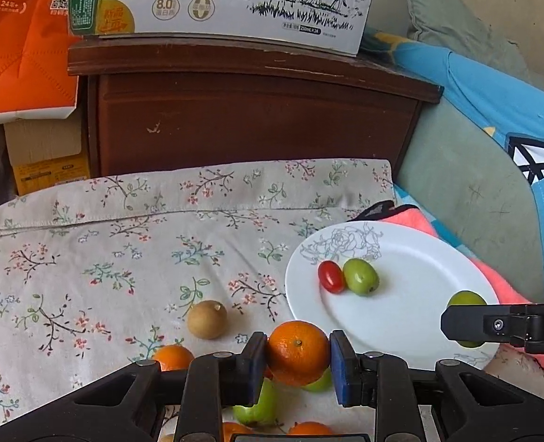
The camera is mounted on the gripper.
Assess if the surface at <392, 44> is at a larger distance from the camera than the surface at <466, 276>. Write 1 for yes and 0 for no.

1

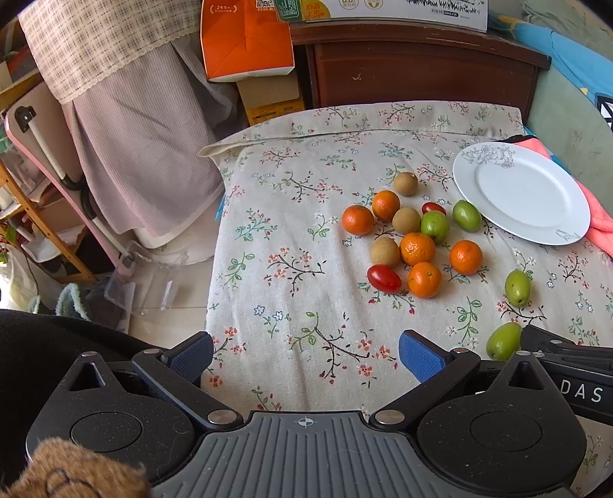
Assess if the surface at <90, 284> is at a larger distance from the camera than the surface at <88, 368>. Write 1 for yes and 0 for no.

1

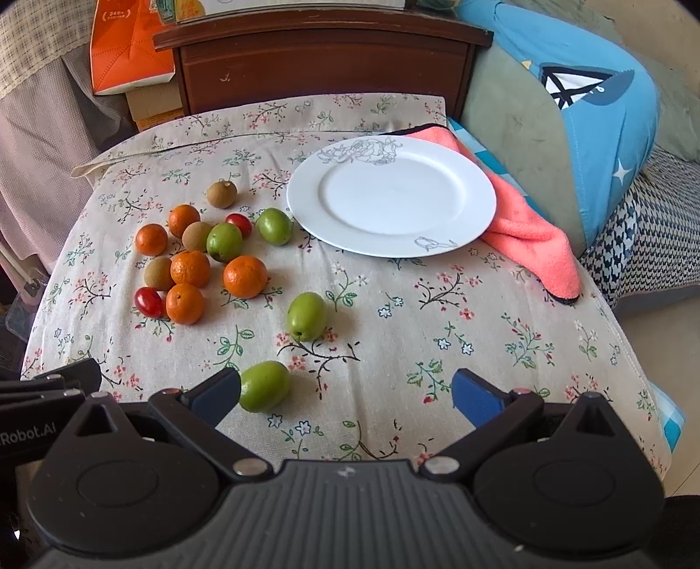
Assess if the surface at <85, 230> is at a larger distance from the camera than the surface at <384, 362>. Write 1 for yes and 0 for no.

1

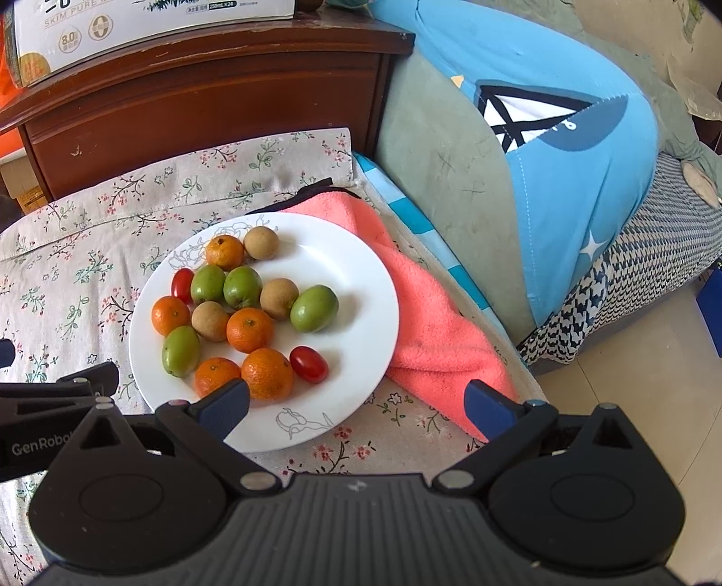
Assess if the surface at <293, 385> is at a larger distance from the camera than the surface at <407, 135>. Write 1 for yes and 0 for no.

0

